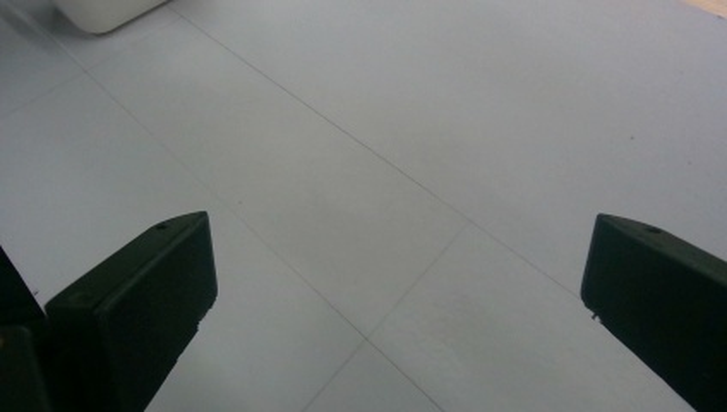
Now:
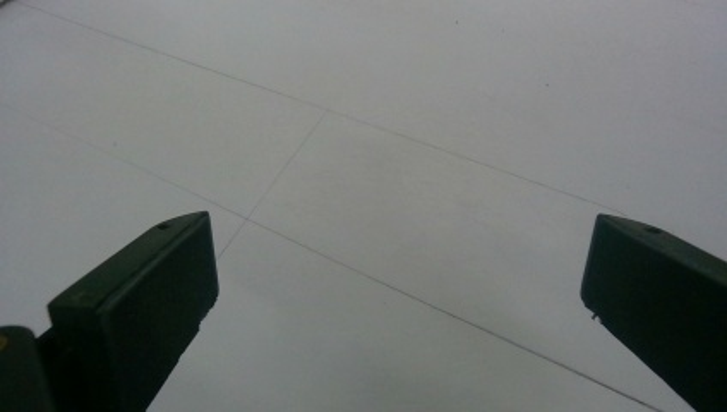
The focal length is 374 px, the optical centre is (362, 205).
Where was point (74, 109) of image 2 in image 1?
[206, 147]
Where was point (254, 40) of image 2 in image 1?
[397, 106]
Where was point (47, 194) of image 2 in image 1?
hidden
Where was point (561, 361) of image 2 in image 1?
out of view
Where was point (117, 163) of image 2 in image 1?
[240, 226]
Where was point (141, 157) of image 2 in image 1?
[264, 225]
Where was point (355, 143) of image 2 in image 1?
[496, 271]
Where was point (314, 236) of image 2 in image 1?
[437, 381]
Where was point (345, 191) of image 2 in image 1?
[478, 333]
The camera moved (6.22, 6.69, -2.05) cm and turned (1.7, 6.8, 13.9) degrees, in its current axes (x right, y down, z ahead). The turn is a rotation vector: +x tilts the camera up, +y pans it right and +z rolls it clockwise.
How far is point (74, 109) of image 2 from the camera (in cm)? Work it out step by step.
Match in image 1: (206, 147)
Lens distortion: small
Without the rotation = (206, 147) rotated by (-1.7, -6.8, -13.9) degrees = (143, 202)
Disparity in y = 202 − 109 = 93 px
Pixels from centre = 202 − 205 = -3 px
Depth = (focal length × move down − pixels from centre × move ahead) / disparity = (374 × 6.69 − (-3) × (-2.05)) / 93 = (2502.06 − 6.15) / 93 = 2495.91 / 93 = 26.8 cm
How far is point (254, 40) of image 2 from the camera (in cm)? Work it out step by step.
Match in image 1: (397, 106)
Lens distortion: small
Without the rotation = (397, 106) rotated by (-1.7, -6.8, -13.9) degrees = (330, 118)
Disparity in y = 118 − 40 = 78 px
Pixels from centre = 118 − 205 = -87 px
Depth = (focal length × move down − pixels from centre × move ahead) / disparity = (374 × 6.69 − (-87) × (-2.05)) / 78 = (2502.06 − 178.35) / 78 = 2323.71 / 78 = 29.8 cm
